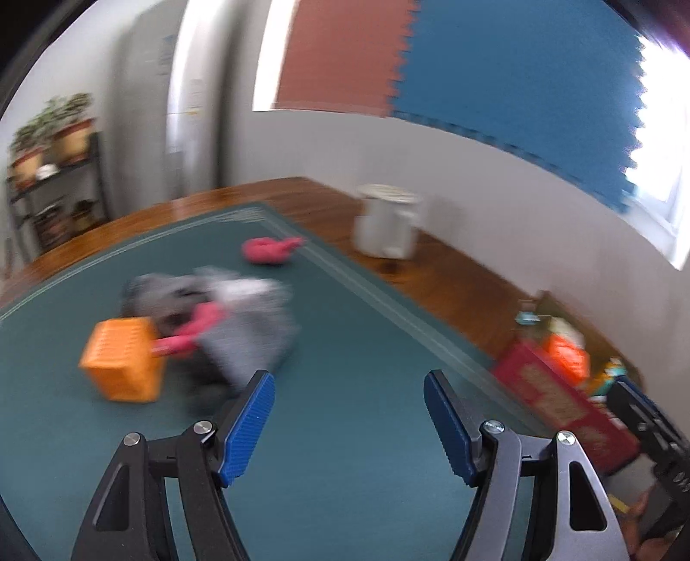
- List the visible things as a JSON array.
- ["orange block-shaped object", "pile of grey and white soft items", "pink objects", "white mug", "red-sided box", "green mat", "wooden table", "potted plants", "plant rack", "red panel", "blue panel", "window", "gripper fingers"]
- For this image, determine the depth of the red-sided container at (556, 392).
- I'd say 7.7 in.
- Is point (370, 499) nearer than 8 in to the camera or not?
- yes
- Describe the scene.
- A robot's dark gripper fingers with blue pads reach over a wooden table covered by a dark green mat. On the mat are an orange block-shaped object, a pile of grey and white soft-looking items, and small pink objects, with a white mug and a red-sided box nearby. Potted plants stand on a rack in the background, and red and blue panels cover part of the window.
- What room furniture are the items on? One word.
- Table
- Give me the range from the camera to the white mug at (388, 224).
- About 14.7 in from the camera.
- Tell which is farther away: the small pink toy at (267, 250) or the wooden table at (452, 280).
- Farther: the wooden table
